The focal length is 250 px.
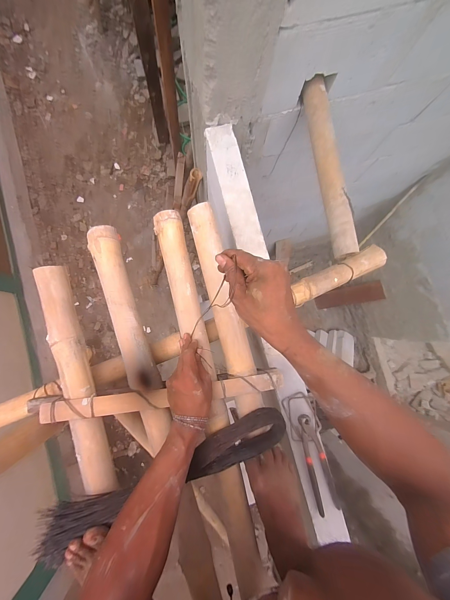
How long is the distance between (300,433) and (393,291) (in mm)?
1879

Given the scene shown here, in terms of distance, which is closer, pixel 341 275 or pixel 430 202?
pixel 341 275

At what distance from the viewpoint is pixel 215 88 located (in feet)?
1.829

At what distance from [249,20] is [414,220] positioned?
1679 millimetres

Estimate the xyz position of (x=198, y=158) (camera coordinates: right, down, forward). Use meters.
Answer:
(-0.099, -0.525, 0.929)

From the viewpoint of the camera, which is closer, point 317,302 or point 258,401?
point 258,401

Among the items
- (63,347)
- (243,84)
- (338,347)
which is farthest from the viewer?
(338,347)

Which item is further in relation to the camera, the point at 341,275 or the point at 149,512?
the point at 341,275

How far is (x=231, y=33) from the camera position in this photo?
0.462 metres

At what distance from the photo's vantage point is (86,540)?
0.402 meters

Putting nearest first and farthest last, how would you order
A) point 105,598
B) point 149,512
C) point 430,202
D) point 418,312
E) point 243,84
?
point 105,598 → point 149,512 → point 243,84 → point 430,202 → point 418,312

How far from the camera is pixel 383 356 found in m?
2.331

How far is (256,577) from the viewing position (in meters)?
0.476

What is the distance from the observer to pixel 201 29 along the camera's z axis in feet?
1.510

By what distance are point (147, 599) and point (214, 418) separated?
9.51 inches

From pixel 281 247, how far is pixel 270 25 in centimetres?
166.4

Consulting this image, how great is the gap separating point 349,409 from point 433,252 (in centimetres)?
178.1

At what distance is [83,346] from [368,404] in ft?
1.626

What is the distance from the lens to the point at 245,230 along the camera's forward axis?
64.0 centimetres

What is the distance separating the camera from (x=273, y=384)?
506mm

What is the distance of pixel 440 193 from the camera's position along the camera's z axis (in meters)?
1.425

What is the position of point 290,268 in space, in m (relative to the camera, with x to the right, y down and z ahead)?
(0.714, -0.341, 2.720)

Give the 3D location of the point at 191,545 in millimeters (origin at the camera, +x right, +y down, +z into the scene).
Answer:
(-64, 465, 474)
